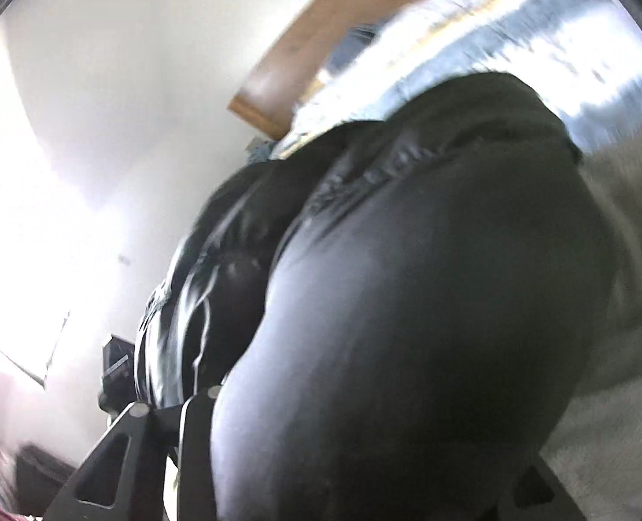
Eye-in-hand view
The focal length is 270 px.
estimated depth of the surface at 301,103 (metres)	1.40
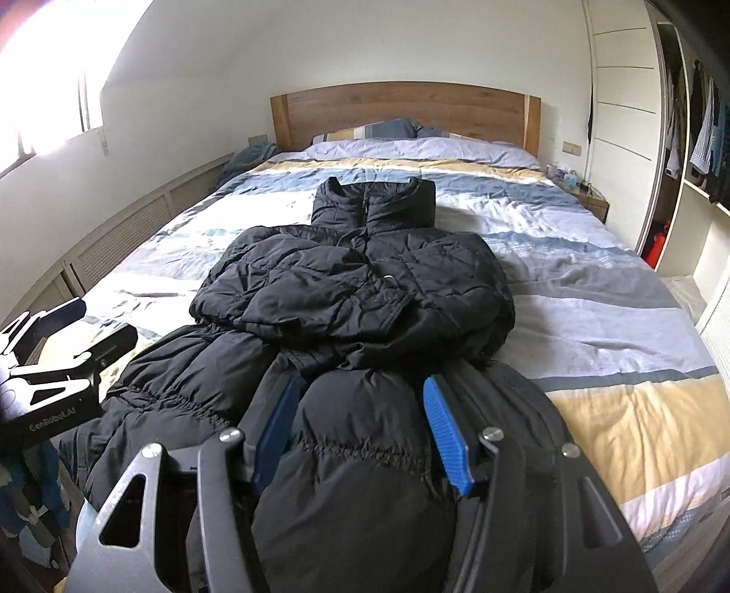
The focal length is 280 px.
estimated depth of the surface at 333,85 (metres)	1.44
